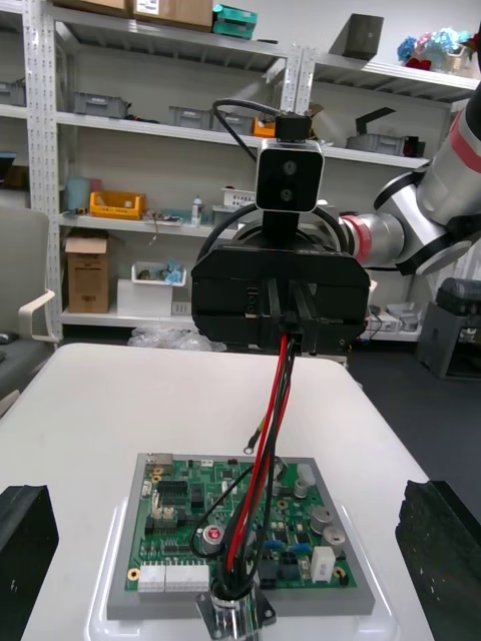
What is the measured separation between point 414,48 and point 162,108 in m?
1.74

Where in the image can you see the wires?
(268, 441)

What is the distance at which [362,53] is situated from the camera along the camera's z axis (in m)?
2.27

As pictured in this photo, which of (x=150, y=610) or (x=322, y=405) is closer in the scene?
(x=150, y=610)

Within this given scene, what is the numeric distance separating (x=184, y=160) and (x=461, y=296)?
216.0 centimetres

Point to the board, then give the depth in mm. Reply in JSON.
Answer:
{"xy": [179, 521], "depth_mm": 336}

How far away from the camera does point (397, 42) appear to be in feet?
8.72

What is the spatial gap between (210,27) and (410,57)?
1.36 meters

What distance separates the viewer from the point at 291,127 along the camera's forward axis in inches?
9.50

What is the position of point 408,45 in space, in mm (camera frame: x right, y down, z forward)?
(1151, -1844, 2613)

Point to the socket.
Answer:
(236,613)

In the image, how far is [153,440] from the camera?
2.223 feet

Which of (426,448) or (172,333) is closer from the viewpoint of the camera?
(426,448)

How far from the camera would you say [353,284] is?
24.6 cm

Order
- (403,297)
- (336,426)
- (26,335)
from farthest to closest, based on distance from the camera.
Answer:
(403,297)
(26,335)
(336,426)

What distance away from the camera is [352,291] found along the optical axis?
0.814ft

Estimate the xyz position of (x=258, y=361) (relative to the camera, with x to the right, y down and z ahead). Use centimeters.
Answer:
(5.5, 11.1, 104.6)

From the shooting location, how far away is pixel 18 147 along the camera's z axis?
261.0cm

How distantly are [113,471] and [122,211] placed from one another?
226.9 centimetres

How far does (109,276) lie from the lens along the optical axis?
2947 millimetres
